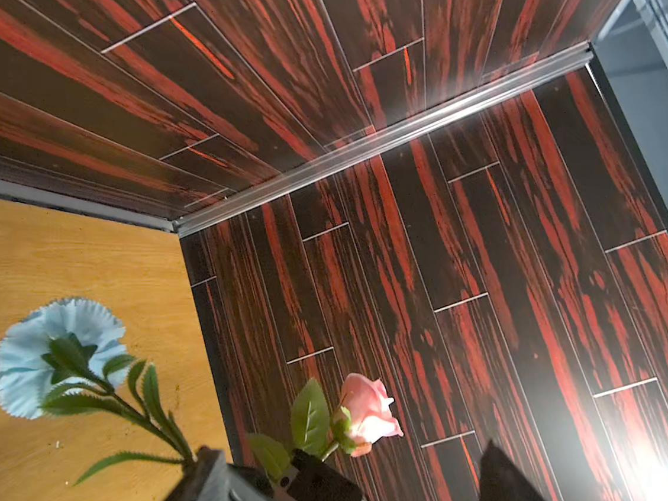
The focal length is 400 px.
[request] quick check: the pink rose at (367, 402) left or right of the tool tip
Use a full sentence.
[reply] The pink rose at (367, 402) lies to the gripper's right.
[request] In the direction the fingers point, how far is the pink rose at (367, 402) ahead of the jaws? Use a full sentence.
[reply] Counting only the direction the gripper points, the pink rose at (367, 402) is ahead of the jaw tips by 18.3 centimetres.
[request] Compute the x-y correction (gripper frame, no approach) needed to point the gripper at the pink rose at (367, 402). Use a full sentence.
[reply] To center the pink rose at (367, 402) on the tool axis, the gripper moves 2.0 centimetres to the right and 18.1 centimetres down.
